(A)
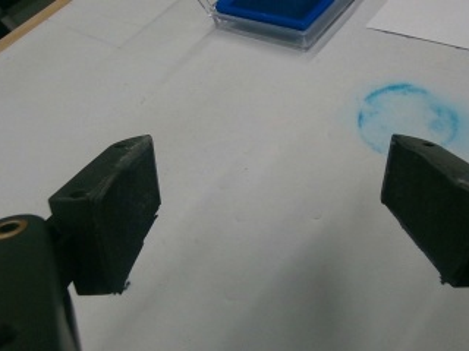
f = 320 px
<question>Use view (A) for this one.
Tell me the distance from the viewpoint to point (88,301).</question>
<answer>Roughly 15.0 cm</answer>
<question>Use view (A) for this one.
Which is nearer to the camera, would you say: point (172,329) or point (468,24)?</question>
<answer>Point (172,329)</answer>
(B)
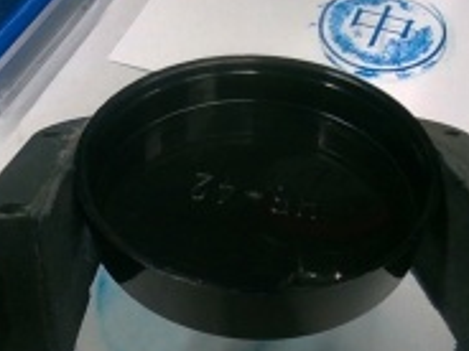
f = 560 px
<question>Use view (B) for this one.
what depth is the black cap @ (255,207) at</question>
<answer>Roughly 8.4 cm</answer>
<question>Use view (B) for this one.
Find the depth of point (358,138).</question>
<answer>Roughly 9.0 cm</answer>
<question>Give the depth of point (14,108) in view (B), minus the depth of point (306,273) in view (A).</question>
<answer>4.0 cm</answer>
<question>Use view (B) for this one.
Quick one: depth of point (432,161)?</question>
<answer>Roughly 8.1 cm</answer>
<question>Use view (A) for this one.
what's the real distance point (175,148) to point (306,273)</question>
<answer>Roughly 10.5 cm</answer>
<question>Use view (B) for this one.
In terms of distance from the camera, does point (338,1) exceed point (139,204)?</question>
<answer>Yes</answer>
